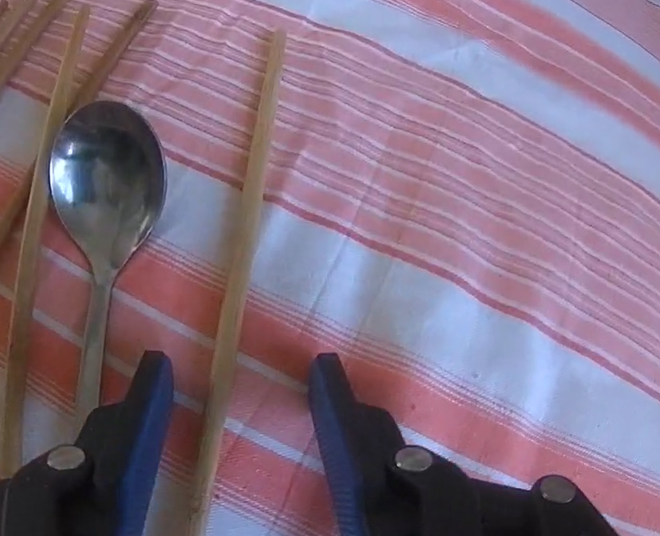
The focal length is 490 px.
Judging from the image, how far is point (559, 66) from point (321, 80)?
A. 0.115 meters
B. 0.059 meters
A
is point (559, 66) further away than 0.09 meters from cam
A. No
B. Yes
B
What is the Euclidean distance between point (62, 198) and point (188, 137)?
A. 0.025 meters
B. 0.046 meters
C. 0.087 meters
B
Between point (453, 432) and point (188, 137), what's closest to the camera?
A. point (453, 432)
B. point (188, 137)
A
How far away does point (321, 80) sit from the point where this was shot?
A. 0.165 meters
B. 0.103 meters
A
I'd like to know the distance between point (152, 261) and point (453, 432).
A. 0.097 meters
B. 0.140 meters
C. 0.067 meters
A
